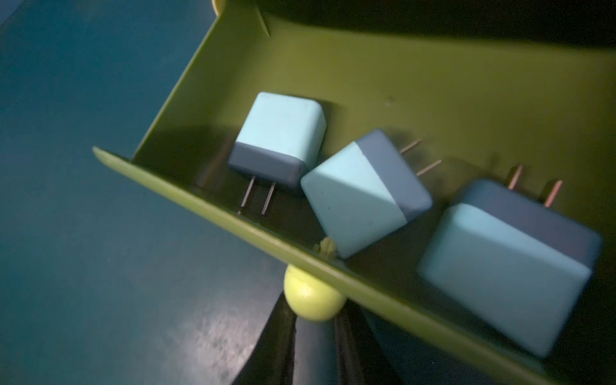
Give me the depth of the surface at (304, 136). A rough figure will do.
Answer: 106 mm
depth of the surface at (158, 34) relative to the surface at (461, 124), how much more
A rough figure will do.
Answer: 106 mm
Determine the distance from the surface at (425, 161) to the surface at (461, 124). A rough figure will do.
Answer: 26 mm
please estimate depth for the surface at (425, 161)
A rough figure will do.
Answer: 110 mm
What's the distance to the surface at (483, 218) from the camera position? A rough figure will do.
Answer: 80 mm
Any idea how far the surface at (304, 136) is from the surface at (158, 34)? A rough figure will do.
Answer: 220 mm
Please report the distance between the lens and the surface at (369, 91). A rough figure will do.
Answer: 124 mm
